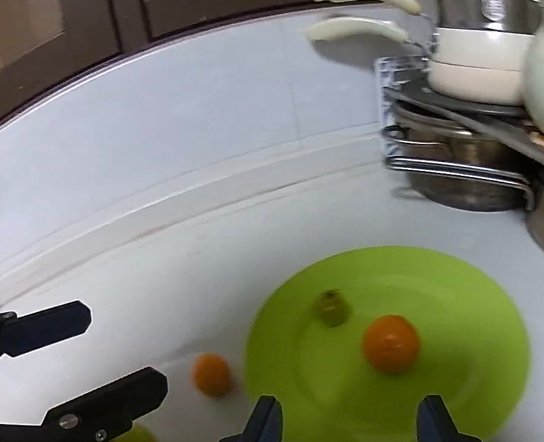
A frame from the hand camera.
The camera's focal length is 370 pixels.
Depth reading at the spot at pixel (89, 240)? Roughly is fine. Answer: ~52 centimetres
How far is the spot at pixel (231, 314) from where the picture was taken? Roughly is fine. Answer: ~35 centimetres
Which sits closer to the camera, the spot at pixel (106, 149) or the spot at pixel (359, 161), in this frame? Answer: The spot at pixel (106, 149)
